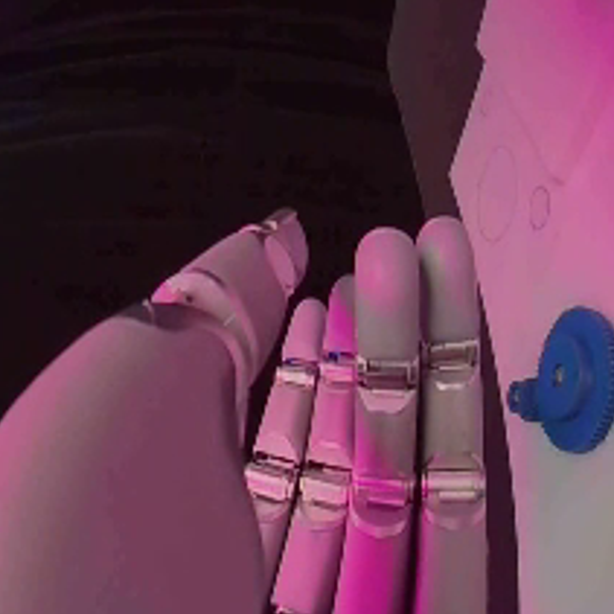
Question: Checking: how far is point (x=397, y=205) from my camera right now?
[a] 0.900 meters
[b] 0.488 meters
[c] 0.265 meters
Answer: [a] 0.900 meters

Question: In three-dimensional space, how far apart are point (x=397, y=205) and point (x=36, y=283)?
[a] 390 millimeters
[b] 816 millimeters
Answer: [b] 816 millimeters

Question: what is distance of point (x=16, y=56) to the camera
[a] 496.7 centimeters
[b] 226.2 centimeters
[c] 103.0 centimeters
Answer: [c] 103.0 centimeters

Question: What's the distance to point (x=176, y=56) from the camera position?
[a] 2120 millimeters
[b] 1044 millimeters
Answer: [b] 1044 millimeters

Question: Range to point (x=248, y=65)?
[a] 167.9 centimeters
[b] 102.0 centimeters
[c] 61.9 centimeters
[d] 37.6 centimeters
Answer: [b] 102.0 centimeters

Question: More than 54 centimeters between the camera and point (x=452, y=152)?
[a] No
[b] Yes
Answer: [a] No

